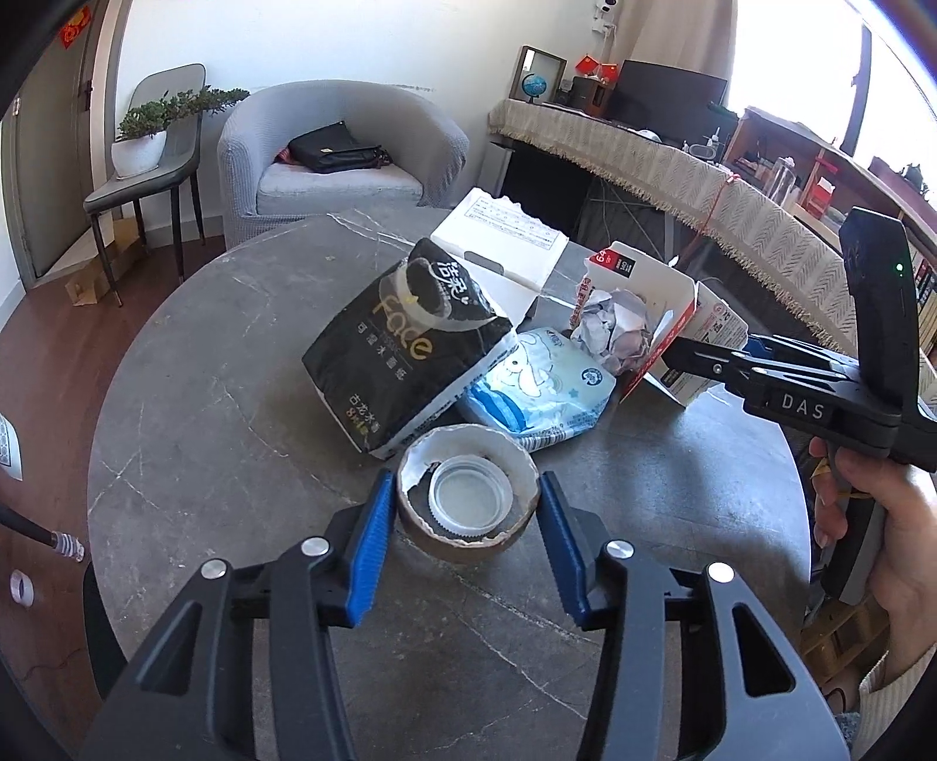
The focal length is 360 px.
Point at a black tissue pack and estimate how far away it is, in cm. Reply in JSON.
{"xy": [404, 352], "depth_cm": 12.8}
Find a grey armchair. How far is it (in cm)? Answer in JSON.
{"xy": [337, 189], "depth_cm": 82.4}
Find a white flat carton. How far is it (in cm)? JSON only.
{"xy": [498, 240], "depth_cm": 20.5}
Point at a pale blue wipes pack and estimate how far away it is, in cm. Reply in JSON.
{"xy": [545, 393], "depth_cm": 16.9}
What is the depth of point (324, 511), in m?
0.120
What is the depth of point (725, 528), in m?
0.148
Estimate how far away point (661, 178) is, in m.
0.734
